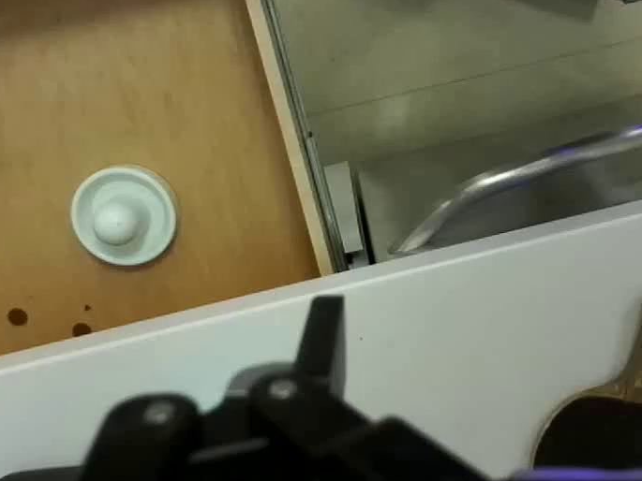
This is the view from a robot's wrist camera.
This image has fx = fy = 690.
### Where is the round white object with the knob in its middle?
It is lying on the wooden bottom of the open drawer.

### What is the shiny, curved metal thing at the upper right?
A metal handle

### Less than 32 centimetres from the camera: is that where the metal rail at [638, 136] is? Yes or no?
no

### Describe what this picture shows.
The camera looks down on an open drawer with a wooden bottom and a white front, holding a round white object that looks like a lid. To the right of the drawer are a greyish surface and a curved metal handle. Dark gripper parts are blurred at the bottom of the view.

